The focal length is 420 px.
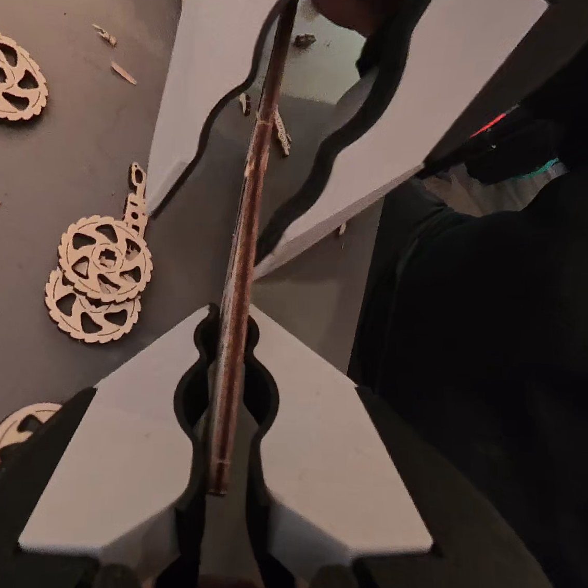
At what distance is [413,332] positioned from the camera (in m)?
0.258

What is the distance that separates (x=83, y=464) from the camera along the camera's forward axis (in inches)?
2.64

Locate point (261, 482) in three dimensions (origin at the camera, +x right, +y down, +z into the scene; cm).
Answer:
(-0.6, 3.3, 6.9)

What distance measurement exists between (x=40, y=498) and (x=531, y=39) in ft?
0.490

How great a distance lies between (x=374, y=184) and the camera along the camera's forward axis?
131 millimetres

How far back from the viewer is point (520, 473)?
20.3 cm

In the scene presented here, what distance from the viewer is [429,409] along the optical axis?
23.2 cm

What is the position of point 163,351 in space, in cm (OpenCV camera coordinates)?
(-3.4, 1.5, 10.2)

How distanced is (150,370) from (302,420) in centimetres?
3.8

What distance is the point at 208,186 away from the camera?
0.651 feet

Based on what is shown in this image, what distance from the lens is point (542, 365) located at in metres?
0.210

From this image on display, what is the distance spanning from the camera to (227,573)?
5.96 inches

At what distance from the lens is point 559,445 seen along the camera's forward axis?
19.8cm

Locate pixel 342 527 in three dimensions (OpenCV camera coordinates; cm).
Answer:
(0.7, 3.7, 6.3)

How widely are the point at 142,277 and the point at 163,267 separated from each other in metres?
0.022
